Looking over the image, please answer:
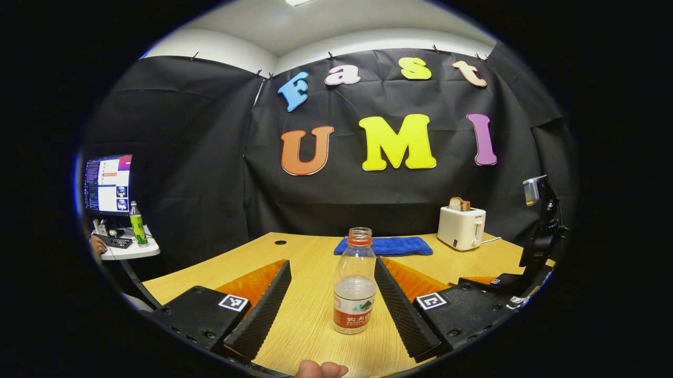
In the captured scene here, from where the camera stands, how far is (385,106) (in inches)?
26.48

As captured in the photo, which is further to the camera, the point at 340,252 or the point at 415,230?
the point at 415,230

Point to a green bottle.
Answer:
(138, 223)

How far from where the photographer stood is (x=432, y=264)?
0.378 m

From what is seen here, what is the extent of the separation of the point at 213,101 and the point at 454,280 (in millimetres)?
1327

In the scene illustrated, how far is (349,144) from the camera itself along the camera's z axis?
72.2 centimetres

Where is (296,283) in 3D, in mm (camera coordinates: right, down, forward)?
(-93, 244, 337)

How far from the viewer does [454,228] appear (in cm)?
45.3

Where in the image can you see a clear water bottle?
[355, 289]

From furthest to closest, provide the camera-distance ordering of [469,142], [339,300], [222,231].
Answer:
[222,231], [469,142], [339,300]

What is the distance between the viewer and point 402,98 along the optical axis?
0.653 metres

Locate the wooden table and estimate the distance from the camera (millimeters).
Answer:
[310,315], 221 millimeters

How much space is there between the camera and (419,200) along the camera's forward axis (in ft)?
2.064

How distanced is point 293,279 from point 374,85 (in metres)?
0.992

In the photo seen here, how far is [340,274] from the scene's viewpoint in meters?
0.169

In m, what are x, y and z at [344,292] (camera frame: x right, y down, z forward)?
(0.010, 0.129, 0.159)

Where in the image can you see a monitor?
[108, 184]

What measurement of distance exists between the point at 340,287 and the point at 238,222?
2.704ft

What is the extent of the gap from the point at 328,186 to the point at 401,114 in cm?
50.4

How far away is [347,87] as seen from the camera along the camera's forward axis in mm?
733

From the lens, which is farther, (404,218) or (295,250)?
(404,218)
